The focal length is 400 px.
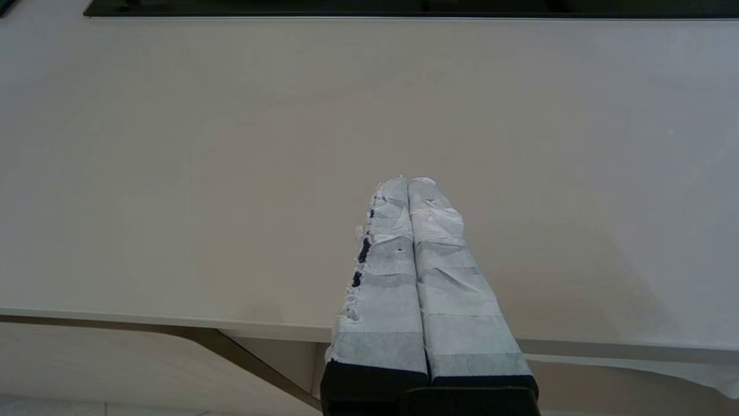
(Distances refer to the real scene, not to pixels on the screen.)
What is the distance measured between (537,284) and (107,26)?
431 mm

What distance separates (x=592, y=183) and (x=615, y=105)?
0.08 m

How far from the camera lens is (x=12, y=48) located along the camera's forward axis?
362mm

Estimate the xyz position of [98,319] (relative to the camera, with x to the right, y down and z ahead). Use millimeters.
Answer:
(-157, 64, 229)

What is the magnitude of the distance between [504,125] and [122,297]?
10.95 inches

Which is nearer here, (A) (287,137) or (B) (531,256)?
(B) (531,256)

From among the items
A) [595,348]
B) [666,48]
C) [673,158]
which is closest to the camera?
[595,348]

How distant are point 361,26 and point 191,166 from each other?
0.648 ft

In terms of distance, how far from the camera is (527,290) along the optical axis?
22.7cm

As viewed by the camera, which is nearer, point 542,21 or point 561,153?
point 561,153

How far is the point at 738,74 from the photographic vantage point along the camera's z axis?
31.6cm

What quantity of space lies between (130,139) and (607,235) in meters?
0.34

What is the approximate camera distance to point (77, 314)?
229 mm

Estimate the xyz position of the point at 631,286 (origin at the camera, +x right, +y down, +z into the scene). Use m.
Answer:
(0.152, 0.046, 0.226)

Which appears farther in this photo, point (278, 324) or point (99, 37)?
point (99, 37)

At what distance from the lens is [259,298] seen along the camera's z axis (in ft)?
0.76

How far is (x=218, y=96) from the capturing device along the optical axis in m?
0.32

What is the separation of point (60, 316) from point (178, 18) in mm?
285

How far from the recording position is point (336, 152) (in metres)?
0.29

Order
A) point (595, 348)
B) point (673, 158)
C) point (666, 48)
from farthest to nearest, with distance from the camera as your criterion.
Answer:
point (666, 48) → point (673, 158) → point (595, 348)

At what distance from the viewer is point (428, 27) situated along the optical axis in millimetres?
361

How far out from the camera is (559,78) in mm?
321

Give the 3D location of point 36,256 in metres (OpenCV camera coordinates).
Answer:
(-0.208, 0.030, 0.248)
